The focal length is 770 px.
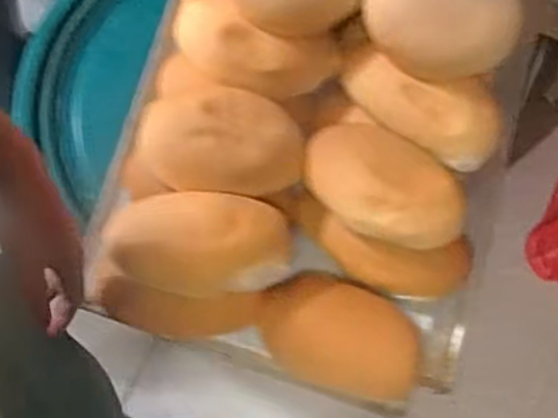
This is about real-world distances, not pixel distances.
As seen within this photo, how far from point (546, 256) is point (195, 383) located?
58.7cm

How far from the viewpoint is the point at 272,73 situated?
66.8 cm

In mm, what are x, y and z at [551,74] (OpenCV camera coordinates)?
(395, -195, 1183)

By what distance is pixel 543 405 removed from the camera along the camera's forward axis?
1.259 metres

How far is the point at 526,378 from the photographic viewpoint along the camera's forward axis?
1266 millimetres

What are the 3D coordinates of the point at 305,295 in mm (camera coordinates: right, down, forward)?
(22, 74, 661)

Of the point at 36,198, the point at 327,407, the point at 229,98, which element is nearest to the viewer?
the point at 36,198

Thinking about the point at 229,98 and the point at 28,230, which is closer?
the point at 28,230

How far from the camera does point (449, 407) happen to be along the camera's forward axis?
1.232m

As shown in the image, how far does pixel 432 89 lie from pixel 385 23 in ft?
0.240

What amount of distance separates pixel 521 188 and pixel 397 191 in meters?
0.753

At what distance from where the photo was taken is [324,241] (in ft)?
2.316

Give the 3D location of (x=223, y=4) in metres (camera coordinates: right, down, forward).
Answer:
(-0.048, -0.174, 0.664)

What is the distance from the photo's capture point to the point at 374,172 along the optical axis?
643mm

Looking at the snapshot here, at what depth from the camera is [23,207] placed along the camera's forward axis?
500 mm

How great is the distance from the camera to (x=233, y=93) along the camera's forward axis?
66.8cm

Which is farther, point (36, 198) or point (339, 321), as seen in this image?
point (339, 321)

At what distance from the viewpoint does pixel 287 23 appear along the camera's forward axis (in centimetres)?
65.9

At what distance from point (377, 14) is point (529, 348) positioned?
810mm

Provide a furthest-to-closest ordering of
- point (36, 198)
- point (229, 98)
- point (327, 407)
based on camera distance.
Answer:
point (327, 407), point (229, 98), point (36, 198)

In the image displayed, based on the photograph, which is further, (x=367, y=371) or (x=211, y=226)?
(x=367, y=371)

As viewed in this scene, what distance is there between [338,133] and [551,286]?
0.768 meters

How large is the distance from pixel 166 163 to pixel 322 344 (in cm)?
20.5
